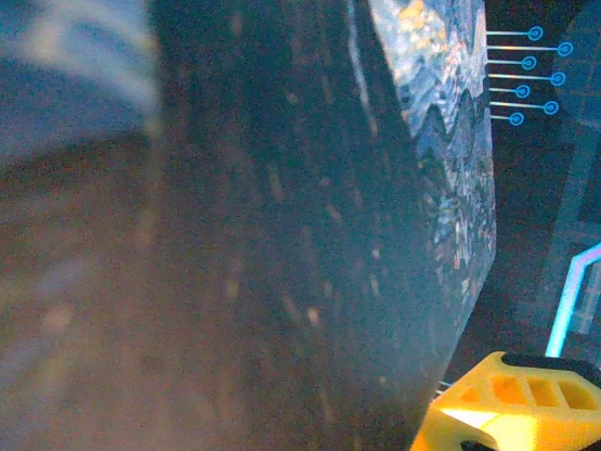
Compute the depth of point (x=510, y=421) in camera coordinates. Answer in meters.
approx. 0.131 m
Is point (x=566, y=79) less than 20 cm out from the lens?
no
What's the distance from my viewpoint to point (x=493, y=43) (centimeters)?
approx. 58.5 cm
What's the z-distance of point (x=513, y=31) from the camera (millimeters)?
approx. 570 mm
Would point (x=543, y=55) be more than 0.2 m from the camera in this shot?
yes
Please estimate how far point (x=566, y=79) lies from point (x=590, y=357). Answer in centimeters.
approx. 38.5 cm
